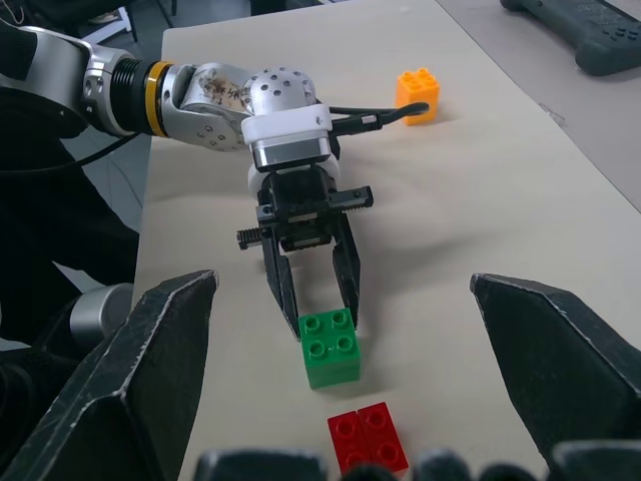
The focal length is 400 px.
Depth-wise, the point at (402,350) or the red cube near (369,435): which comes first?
The red cube near (369,435).
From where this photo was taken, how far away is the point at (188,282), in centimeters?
9 centimeters.
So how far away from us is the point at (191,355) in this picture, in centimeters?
8 centimeters.
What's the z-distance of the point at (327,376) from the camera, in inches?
9 inches.
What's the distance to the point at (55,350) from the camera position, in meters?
0.39 meters.
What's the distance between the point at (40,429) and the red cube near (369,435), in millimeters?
164 millimeters.
